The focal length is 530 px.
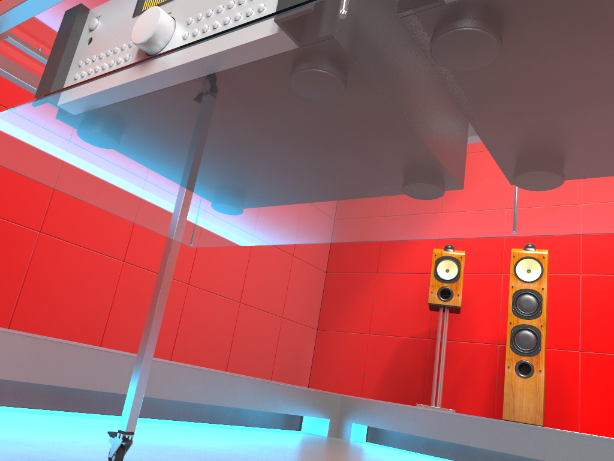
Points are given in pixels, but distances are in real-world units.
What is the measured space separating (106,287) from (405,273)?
7.52 ft

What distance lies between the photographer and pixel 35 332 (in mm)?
2565

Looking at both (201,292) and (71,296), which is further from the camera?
(201,292)

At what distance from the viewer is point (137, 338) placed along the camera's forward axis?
304 centimetres

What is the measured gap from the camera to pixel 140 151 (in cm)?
71

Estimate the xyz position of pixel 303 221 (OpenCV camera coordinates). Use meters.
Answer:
(-0.01, -0.01, 0.88)

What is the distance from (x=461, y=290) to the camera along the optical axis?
3.37m

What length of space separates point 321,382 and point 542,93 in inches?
161

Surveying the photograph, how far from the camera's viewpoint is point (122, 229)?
298 centimetres

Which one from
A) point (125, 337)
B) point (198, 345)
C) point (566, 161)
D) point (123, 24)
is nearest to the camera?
point (566, 161)

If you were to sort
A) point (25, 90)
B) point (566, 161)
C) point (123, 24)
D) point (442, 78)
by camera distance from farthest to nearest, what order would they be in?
point (25, 90) > point (123, 24) > point (566, 161) > point (442, 78)

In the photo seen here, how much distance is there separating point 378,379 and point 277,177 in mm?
3579

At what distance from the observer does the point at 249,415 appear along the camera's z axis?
2.89 m

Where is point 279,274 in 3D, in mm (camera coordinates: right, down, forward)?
(-215, 341, 4109)

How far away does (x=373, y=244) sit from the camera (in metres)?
4.47

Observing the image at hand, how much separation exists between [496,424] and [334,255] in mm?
2198

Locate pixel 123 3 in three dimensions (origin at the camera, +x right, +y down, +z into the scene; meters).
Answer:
(-0.22, -0.28, 0.65)

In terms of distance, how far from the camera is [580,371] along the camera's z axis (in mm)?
3300

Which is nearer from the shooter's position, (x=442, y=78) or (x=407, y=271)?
(x=442, y=78)

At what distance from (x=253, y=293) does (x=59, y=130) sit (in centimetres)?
323

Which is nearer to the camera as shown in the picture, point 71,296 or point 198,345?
point 71,296

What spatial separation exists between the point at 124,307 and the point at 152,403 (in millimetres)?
763

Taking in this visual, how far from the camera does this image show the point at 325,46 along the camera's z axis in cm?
43
